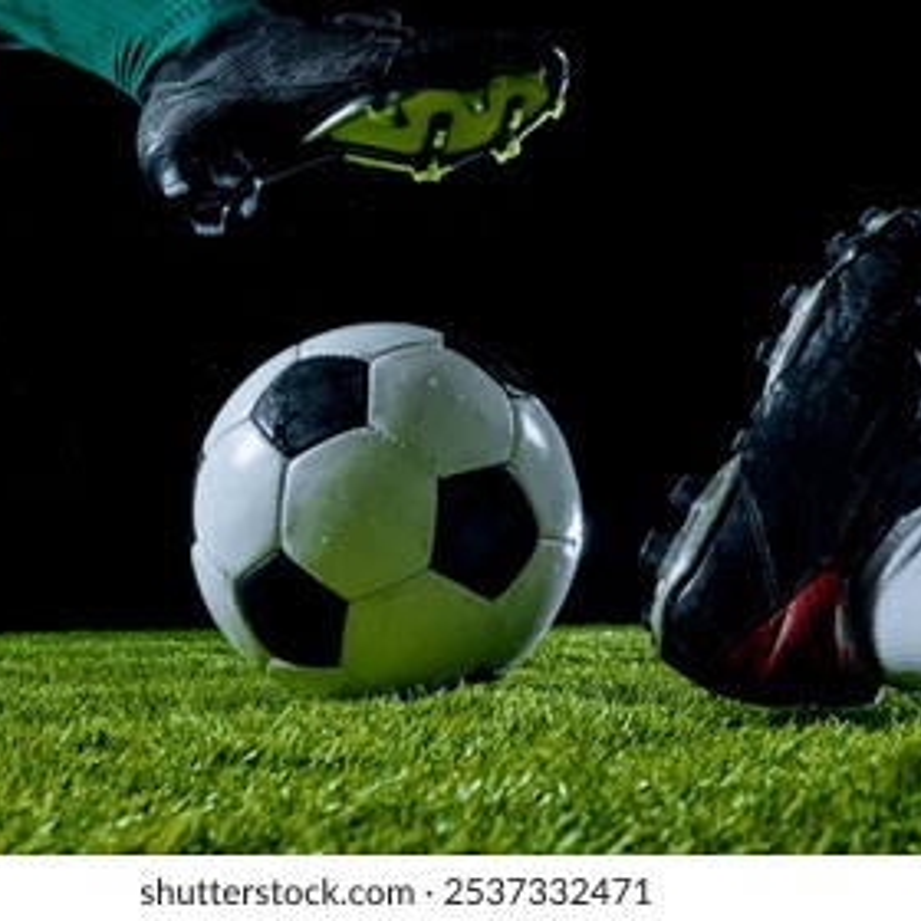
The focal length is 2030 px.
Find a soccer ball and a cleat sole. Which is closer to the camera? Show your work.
Soccer ball: pixel (383, 514), depth: about 123.0 cm
Cleat sole: pixel (442, 123), depth: about 106.2 cm
Compare the depths: 106.2 < 123.0
Answer: cleat sole
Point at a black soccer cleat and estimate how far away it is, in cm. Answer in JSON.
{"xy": [817, 475], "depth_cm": 97.7}
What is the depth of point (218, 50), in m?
1.060
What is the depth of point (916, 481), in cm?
101.2
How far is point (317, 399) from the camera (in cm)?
125.8
